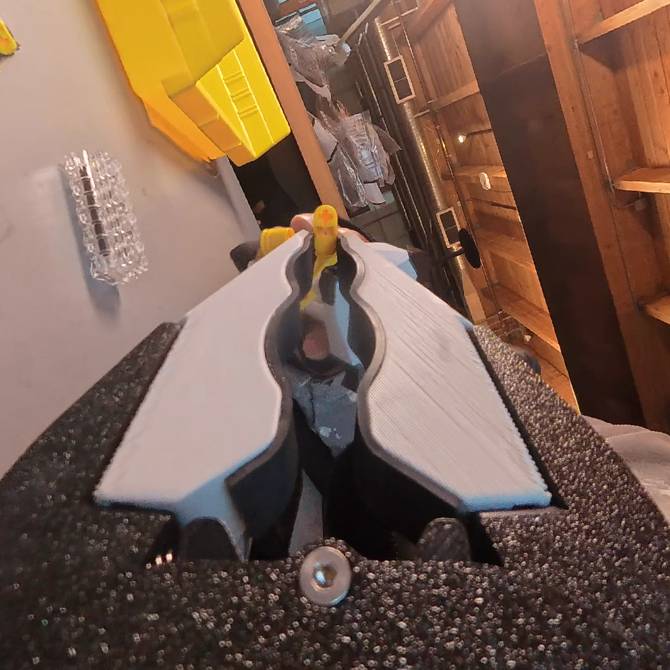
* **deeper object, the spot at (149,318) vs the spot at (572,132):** the spot at (572,132)
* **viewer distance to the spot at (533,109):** 368.7 centimeters
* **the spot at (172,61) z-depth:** 34.1 centimeters
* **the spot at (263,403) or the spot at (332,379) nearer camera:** the spot at (263,403)
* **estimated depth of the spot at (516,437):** 7.6 centimeters
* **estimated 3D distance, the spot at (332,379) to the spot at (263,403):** 25.0 centimeters
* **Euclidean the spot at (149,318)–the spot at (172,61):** 23.0 centimeters
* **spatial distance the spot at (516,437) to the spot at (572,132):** 454.3 centimeters
